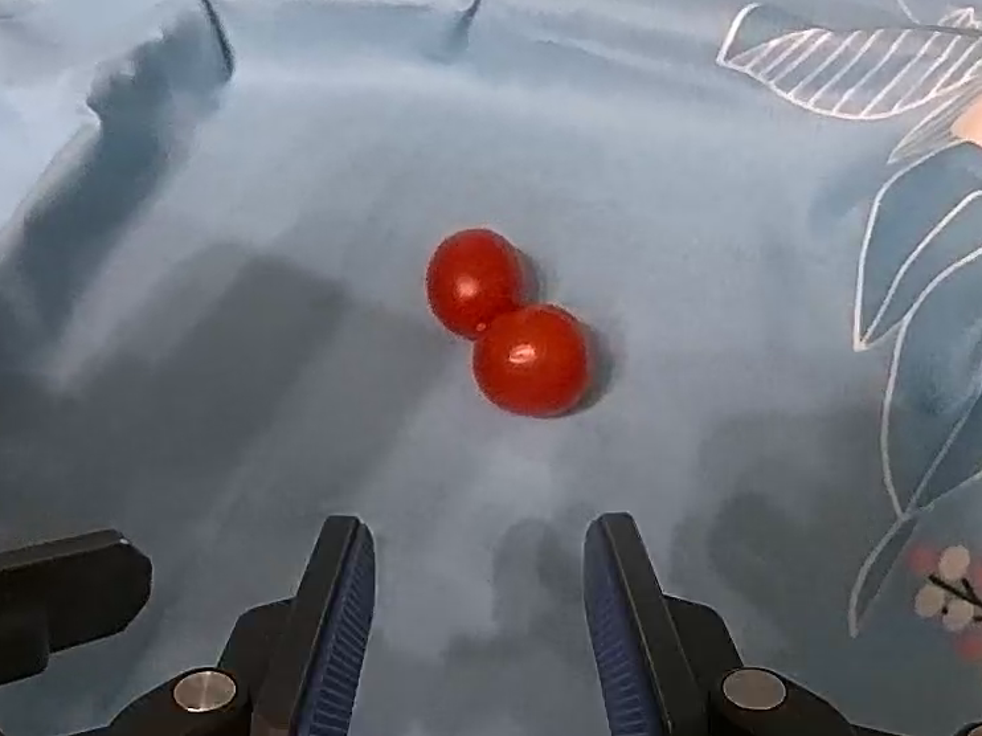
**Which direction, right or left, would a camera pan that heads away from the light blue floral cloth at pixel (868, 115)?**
Left.

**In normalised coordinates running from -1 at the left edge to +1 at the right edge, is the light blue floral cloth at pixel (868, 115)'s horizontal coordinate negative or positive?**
Positive.

